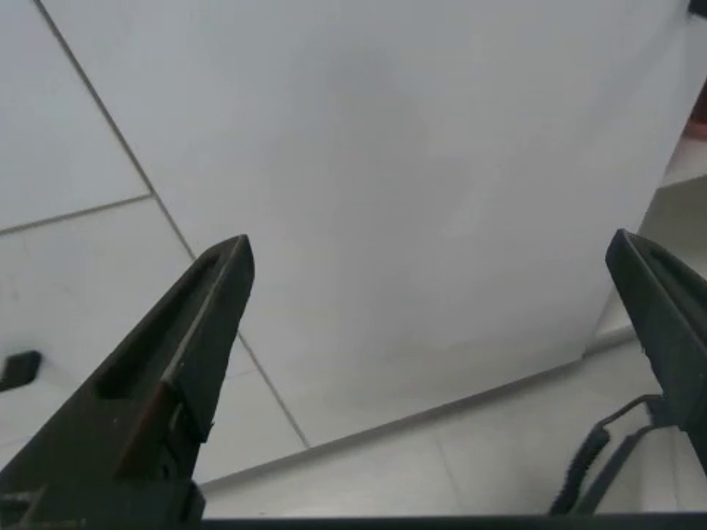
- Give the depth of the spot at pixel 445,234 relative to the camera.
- 38 centimeters
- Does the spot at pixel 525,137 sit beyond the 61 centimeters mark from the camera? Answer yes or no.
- no
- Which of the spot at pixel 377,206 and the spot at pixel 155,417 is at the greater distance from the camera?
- the spot at pixel 377,206
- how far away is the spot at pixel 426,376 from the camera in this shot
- 55 centimeters
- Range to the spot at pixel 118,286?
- 33 centimeters
